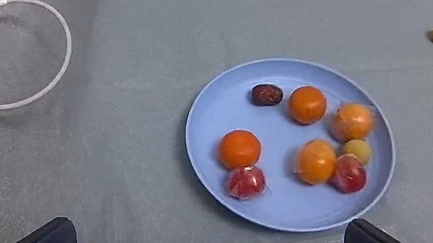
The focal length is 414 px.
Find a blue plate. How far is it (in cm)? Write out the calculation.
Location: (209, 135)
Opposite edges: (188, 115), (392, 175)
Apparent size = √((392 − 188)² + (175 − 115)²) = 213 px
True size ≈ 20.2 cm
Depth = focal length × true size / apparent size = 414 × 20.2 / 213 = 39.3 cm
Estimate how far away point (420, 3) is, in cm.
55.4
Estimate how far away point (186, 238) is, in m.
0.338
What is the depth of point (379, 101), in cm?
43.7
